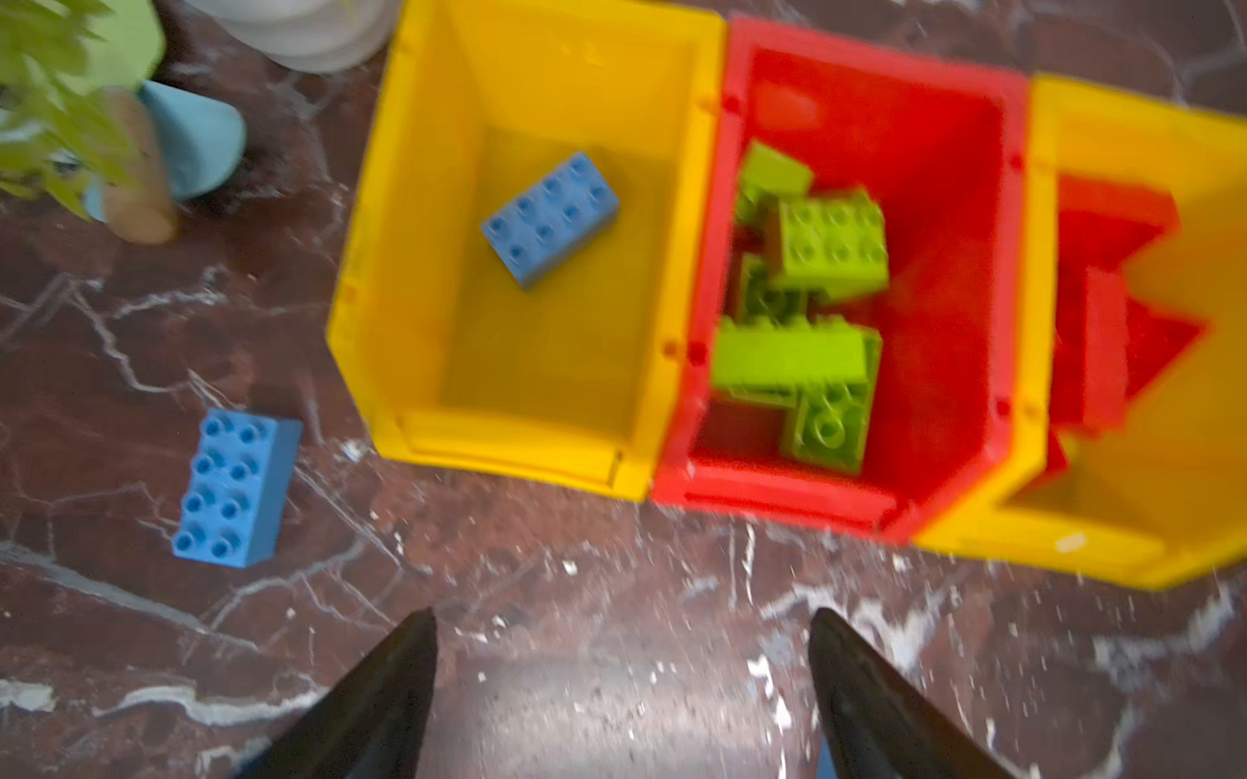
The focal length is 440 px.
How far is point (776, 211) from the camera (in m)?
0.20
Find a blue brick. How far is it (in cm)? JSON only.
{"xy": [249, 447], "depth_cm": 20.3}
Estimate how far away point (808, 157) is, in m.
0.22
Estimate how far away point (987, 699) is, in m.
0.23
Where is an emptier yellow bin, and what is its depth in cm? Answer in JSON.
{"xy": [504, 380], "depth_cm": 22.7}
